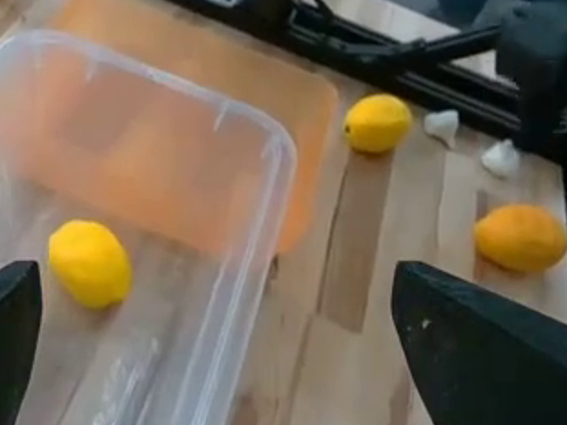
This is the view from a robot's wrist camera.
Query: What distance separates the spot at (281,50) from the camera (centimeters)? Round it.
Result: 65 cm
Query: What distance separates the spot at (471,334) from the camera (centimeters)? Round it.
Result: 9 cm
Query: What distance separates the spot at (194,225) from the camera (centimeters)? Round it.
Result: 45 cm
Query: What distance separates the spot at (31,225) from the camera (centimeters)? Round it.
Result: 43 cm
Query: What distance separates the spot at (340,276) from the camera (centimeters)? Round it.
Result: 50 cm
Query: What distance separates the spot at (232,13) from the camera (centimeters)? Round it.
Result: 64 cm
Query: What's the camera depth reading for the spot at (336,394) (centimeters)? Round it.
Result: 44 cm
